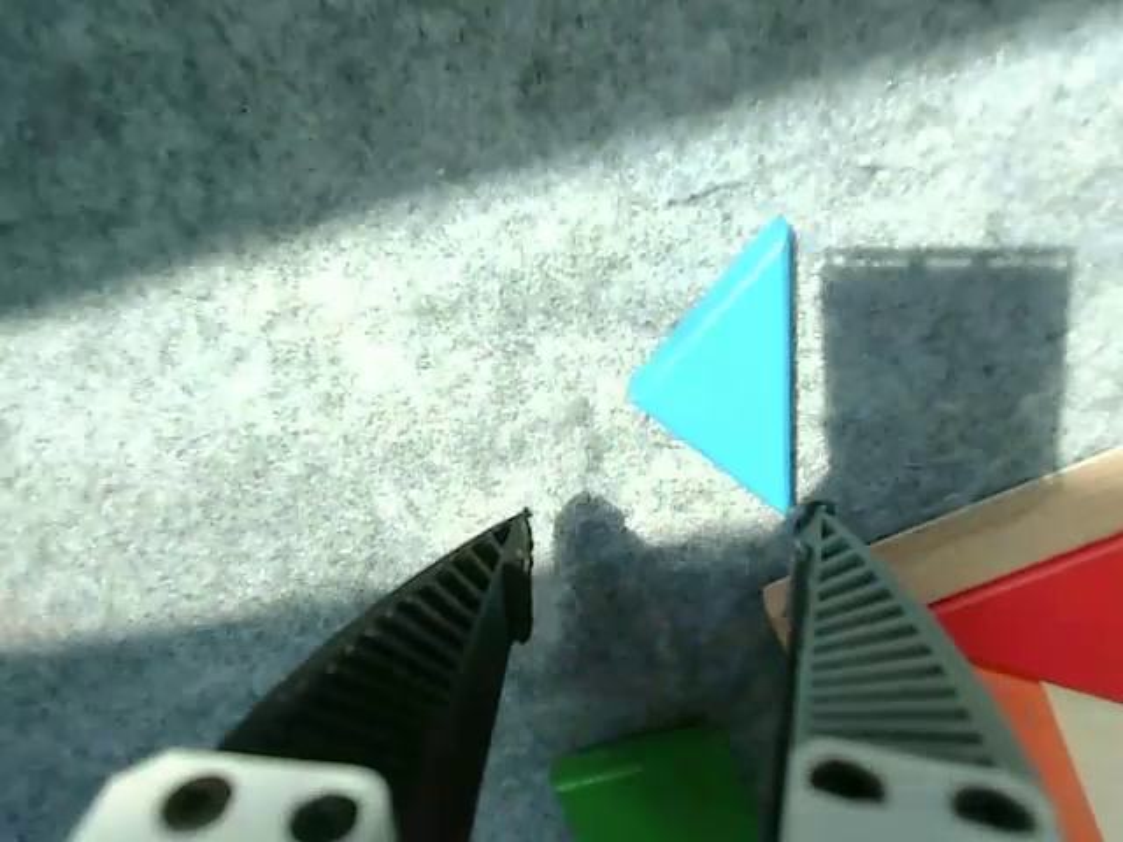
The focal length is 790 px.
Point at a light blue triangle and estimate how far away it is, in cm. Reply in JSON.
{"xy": [737, 376], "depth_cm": 12.4}
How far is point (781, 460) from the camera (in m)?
0.130
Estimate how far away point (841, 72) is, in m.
0.110
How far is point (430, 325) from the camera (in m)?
0.127
